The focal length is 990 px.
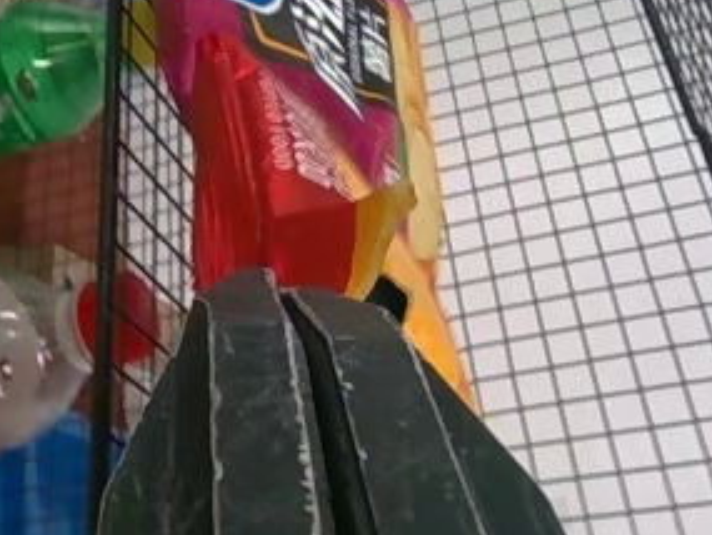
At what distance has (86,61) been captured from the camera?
15.76 inches

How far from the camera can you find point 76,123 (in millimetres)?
411

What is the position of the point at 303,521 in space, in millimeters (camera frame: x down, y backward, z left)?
(16, -62, 3)

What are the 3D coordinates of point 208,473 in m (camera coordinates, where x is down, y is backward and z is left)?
(0.014, -0.066, 0.010)

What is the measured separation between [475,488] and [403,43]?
0.676 feet

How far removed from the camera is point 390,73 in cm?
25.2

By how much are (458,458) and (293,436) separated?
1.2 cm

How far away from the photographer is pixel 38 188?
1.483ft

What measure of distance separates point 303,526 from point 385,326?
24 millimetres

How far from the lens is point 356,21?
0.767 ft

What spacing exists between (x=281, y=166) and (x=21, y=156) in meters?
0.33

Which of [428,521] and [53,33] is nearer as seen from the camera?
[428,521]

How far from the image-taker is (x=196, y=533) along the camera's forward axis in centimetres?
6.2

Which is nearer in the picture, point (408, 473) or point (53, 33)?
point (408, 473)

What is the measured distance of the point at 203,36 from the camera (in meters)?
0.18

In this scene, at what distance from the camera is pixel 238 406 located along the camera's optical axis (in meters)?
0.07

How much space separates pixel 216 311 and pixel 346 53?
0.512 feet

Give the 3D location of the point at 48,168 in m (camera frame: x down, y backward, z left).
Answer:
(-0.046, -0.453, 0.146)

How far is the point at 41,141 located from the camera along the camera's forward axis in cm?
40.8
